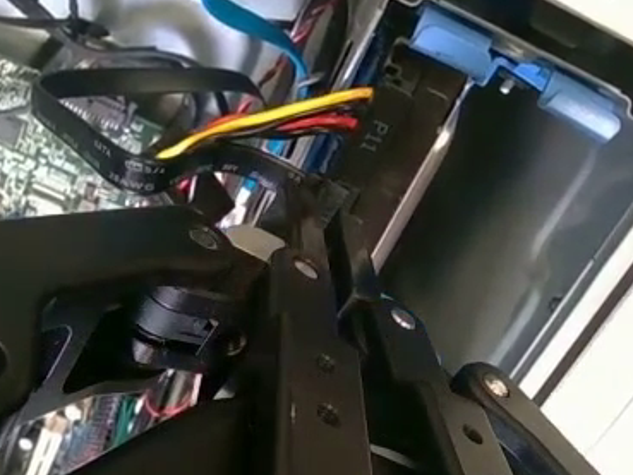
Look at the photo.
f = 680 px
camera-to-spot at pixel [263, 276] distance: 11 centimetres
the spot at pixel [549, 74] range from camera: 15 centimetres
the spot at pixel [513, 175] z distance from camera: 22 centimetres
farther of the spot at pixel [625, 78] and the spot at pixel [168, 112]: The spot at pixel [168, 112]
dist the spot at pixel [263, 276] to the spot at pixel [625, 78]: 9 centimetres
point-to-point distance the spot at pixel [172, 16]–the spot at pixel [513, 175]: 15 centimetres
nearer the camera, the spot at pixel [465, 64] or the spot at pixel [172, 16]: The spot at pixel [465, 64]
